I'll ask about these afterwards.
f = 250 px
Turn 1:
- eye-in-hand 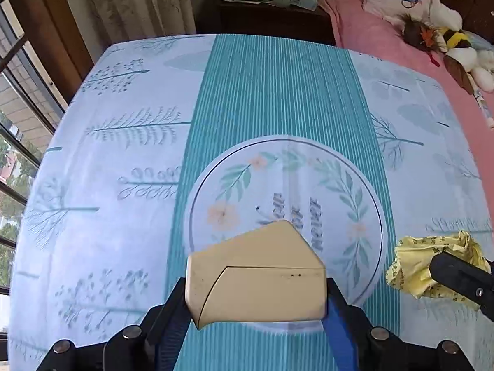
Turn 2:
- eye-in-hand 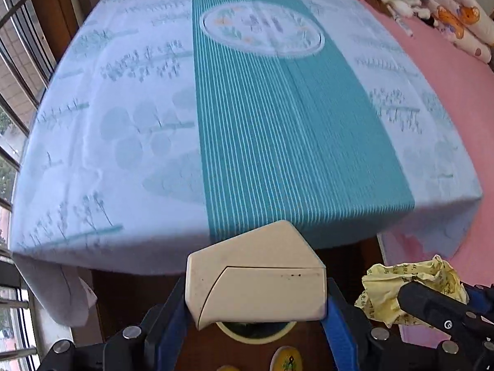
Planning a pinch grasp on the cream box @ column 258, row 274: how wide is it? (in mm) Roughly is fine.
39 millimetres
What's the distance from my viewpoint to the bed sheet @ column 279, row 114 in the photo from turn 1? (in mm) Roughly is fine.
286 millimetres
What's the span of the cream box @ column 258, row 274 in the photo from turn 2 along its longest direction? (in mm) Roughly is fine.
59 millimetres
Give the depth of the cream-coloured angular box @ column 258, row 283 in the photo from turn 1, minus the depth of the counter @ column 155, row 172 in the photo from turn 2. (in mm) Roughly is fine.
-116 millimetres
